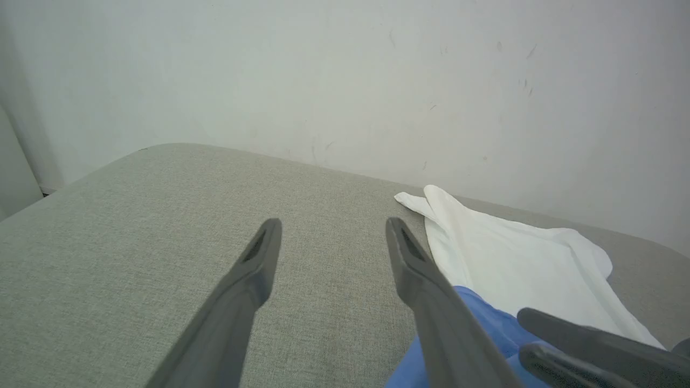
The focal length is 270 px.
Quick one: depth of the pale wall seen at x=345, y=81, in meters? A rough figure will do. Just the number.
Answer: 0.55
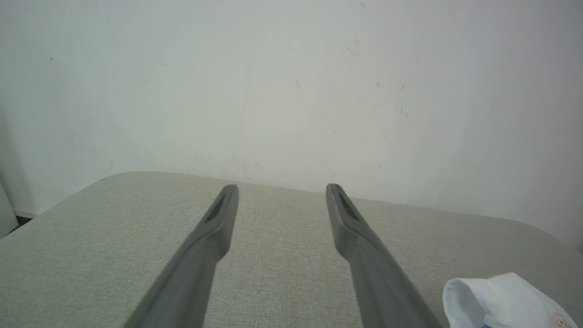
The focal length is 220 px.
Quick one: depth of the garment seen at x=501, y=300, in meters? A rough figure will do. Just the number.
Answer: 0.18
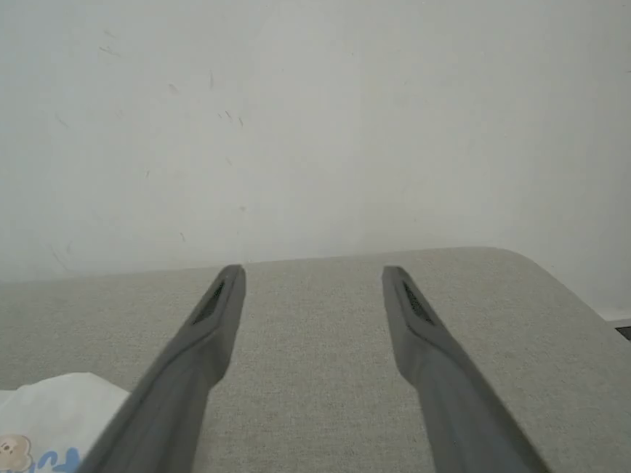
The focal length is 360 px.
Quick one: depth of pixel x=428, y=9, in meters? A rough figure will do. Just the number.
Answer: 0.52
